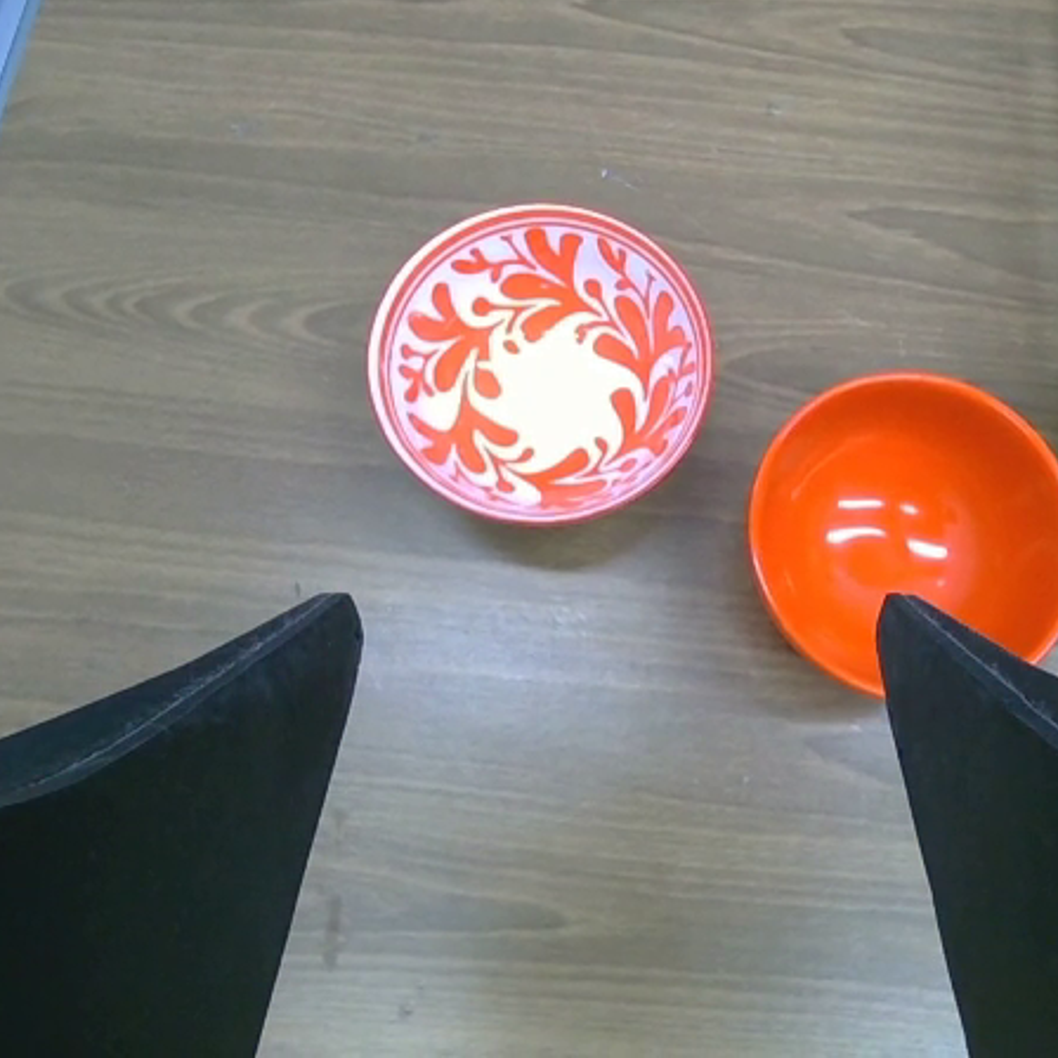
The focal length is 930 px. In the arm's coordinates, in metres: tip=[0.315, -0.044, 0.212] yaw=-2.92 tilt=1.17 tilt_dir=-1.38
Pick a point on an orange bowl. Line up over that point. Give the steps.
Orange bowl: pixel (915, 527)
Going straight down, the gripper lands at: (598, 712)
Error right in the image ≈ 0.113 m
Error up in the image ≈ 0.063 m
Image right, in the arm's axes = (cos(yaw), sin(yaw)) = (cos(-2.92), sin(-2.92)) = (-0.976, -0.220)
Image up, in the arm's axes = (-sin(yaw), cos(yaw)) = (0.220, -0.976)
Move = error right * image right + error up * image up = 0.113 * (-0.976, -0.220) + 0.063 * (0.220, -0.976) = (-0.096, -0.086) m
New position = tip + move = (0.315, -0.044) + (-0.096, -0.086) = (0.219, -0.130) m
Distance to move = sqrt((-0.096)^2 + (-0.086)^2) = 0.129 m
Already lined up (within 0.02 m)? 0.129 >= 0.02, so no
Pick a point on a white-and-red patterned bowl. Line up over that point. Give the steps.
White-and-red patterned bowl: pixel (541, 364)
Going straight down, the gripper lands at: (598, 712)
Error right in the image ≈ -0.024 m
Error up in the image ≈ 0.127 m
Image right, in the arm's axes = (cos(yaw), sin(yaw)) = (cos(-2.92), sin(-2.92)) = (-0.976, -0.220)
Image up, in the arm's axes = (-sin(yaw), cos(yaw)) = (0.220, -0.976)
Move = error right * image right + error up * image up = -0.024 * (-0.976, -0.220) + 0.127 * (0.220, -0.976) = (0.051, -0.119) m
New position = tip + move = (0.315, -0.044) + (0.051, -0.119) = (0.366, -0.163) m
Distance to move = sqrt(0.051^2 + (-0.119)^2) = 0.129 m
Already lined up (within 0.02 m)? 0.129 >= 0.02, so no
